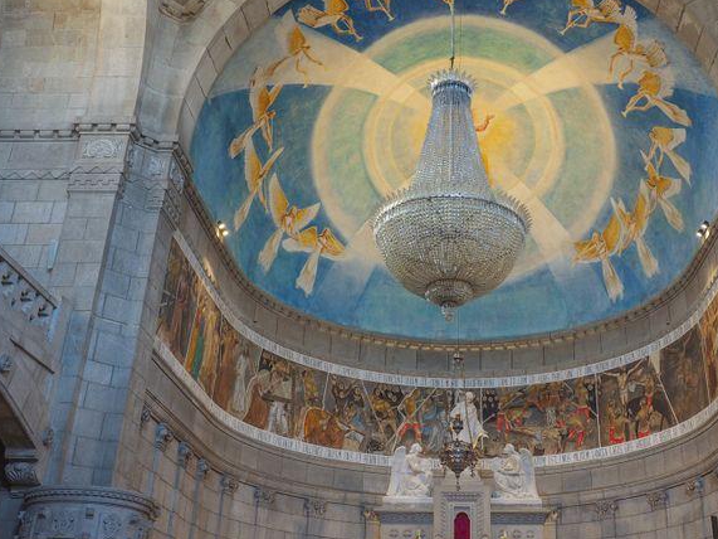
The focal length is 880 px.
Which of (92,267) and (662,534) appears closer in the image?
(92,267)

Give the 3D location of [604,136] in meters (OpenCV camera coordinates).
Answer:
(4.85, -2.63, 17.05)

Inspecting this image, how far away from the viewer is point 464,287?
11.2 meters

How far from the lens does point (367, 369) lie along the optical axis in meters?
18.5

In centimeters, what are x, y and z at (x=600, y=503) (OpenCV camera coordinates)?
(447, 433, 1613)

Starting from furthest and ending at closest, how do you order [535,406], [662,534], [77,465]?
[535,406], [662,534], [77,465]

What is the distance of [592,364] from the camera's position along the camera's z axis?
1763cm

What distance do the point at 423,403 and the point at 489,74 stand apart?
6862 mm

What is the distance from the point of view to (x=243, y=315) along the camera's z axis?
1645 cm

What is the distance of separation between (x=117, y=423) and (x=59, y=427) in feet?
2.11

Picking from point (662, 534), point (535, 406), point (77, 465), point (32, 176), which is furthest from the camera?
point (535, 406)

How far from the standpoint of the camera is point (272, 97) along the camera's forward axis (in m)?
16.0

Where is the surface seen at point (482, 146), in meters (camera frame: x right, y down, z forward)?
(2.58, -2.57, 18.26)

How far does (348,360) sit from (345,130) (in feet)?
15.4

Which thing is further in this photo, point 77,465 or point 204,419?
point 204,419

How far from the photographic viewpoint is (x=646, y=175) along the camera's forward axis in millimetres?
16528

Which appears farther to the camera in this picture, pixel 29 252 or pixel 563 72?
pixel 563 72

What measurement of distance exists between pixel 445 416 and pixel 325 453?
2751mm

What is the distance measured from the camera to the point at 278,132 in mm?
16654

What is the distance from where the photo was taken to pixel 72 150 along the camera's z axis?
12591 mm

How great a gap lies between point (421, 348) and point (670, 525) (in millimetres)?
6362

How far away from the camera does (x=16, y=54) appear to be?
13423mm

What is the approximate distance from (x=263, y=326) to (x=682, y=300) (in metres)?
7.86
